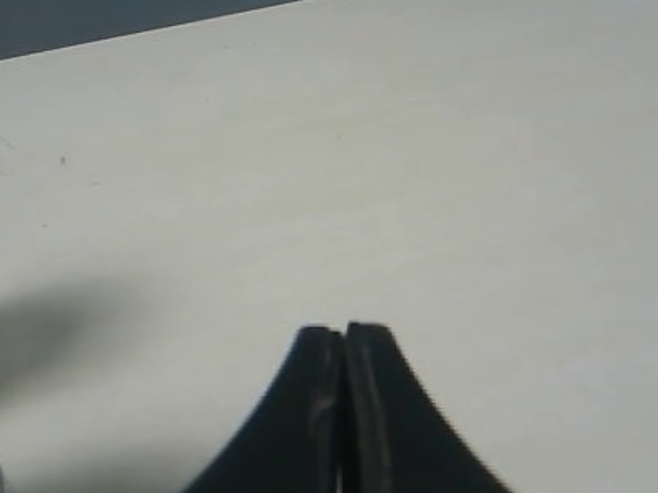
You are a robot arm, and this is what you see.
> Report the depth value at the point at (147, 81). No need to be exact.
The depth is 58 centimeters.
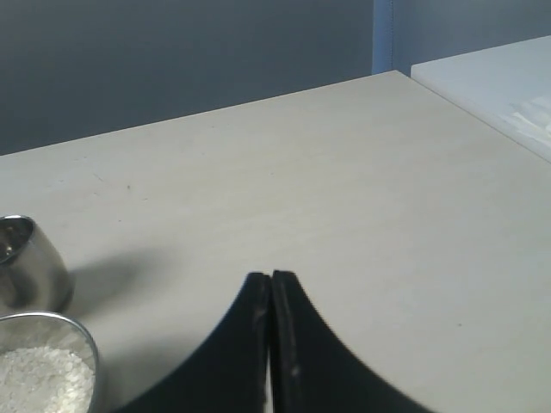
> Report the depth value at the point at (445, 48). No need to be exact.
The depth is 103 centimeters.
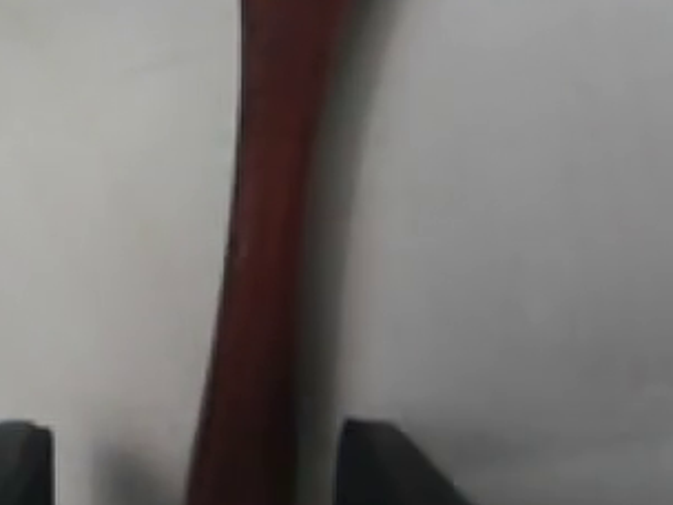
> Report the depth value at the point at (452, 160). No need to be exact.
The depth is 11 centimeters.
